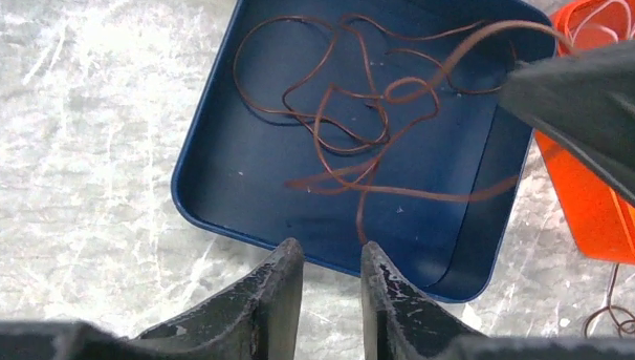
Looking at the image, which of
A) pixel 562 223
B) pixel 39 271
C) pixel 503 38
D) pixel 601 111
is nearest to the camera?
pixel 601 111

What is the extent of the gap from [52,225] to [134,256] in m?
0.048

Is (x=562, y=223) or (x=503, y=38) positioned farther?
(x=562, y=223)

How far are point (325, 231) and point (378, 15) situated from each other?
0.491 feet

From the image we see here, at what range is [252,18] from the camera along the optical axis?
0.288m

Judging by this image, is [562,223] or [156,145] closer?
[156,145]

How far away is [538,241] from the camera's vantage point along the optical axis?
32.3 cm

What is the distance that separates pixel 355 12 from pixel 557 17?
12.9 cm

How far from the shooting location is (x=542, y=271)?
1.058 feet

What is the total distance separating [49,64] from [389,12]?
0.692ft

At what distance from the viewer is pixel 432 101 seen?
31.1cm

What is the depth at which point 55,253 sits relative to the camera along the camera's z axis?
267mm

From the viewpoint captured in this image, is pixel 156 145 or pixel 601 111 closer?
pixel 601 111

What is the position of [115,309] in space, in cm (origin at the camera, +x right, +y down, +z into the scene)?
(-11.8, 7.6, 27.1)

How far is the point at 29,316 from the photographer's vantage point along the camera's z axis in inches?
10.36

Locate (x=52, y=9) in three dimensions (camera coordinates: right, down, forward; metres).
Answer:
(-0.151, -0.097, 0.272)

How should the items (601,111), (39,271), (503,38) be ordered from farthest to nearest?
1. (503,38)
2. (39,271)
3. (601,111)

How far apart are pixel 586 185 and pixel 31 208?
0.347 metres

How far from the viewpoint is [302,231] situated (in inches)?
11.45

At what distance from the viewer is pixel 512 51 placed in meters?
0.306

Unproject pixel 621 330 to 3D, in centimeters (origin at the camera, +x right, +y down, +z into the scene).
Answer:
(23.7, 11.7, 33.0)

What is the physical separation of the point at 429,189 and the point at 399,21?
0.382 ft

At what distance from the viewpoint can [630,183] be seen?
136mm
